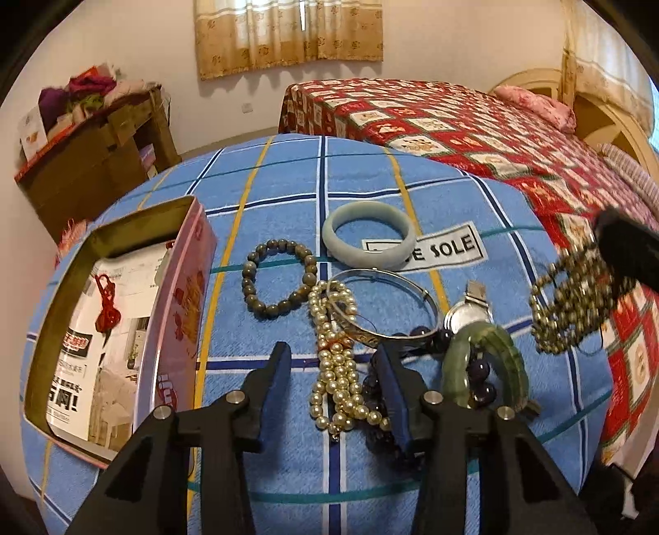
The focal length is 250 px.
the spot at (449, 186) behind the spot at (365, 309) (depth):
52 mm
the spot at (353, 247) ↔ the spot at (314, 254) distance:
31 mm
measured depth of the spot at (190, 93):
1314 mm
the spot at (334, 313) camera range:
147 mm
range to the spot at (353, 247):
177 mm
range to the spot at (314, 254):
189 mm
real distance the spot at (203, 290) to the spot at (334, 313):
97 mm
